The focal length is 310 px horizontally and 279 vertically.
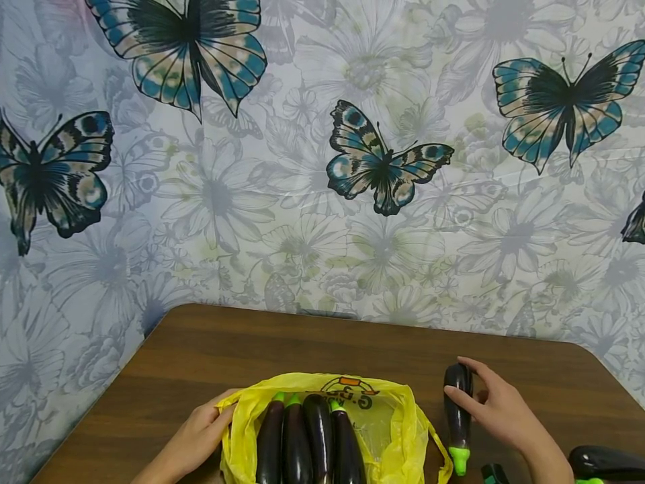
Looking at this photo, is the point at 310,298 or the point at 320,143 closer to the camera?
the point at 320,143

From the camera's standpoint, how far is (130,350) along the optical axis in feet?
1.933

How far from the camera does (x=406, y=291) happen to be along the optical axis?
2.287 ft

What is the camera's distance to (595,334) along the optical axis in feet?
2.456

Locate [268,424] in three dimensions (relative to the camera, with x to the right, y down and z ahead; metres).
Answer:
(-0.081, 0.305, 0.477)

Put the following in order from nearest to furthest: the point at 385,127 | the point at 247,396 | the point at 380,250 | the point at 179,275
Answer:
the point at 247,396, the point at 385,127, the point at 380,250, the point at 179,275

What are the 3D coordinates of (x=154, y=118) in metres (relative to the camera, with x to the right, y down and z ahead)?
(-0.276, -0.225, 0.536)

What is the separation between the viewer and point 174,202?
62.1 cm

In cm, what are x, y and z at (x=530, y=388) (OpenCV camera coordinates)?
(40.0, 31.3, 56.8)

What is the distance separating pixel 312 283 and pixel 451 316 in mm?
337

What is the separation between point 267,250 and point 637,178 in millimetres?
712

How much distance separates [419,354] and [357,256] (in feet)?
0.863

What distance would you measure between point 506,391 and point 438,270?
11.39 inches

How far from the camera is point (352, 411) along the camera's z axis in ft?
1.715

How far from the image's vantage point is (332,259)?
0.690 metres

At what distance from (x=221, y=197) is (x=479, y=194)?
18.92 inches

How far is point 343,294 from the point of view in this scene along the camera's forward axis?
740mm

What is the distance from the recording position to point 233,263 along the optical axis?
0.672 m

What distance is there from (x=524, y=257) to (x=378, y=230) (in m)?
0.328

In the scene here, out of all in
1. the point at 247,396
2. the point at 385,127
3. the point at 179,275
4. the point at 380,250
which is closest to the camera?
the point at 247,396

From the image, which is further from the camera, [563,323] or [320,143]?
[563,323]

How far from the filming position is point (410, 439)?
1.461ft

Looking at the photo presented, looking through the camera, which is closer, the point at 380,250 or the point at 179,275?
the point at 380,250
